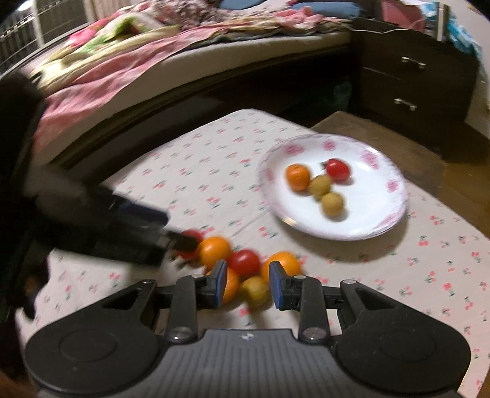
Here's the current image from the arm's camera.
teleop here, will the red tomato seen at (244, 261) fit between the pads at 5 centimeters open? Yes.
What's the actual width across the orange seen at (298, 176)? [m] Around 0.029 meters across.
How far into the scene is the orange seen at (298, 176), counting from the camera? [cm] Roughly 26.1 centimeters.
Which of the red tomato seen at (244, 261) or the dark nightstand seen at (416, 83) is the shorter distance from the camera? The red tomato is nearer.
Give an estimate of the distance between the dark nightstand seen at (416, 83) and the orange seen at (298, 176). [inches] I'd say 33.8 inches.
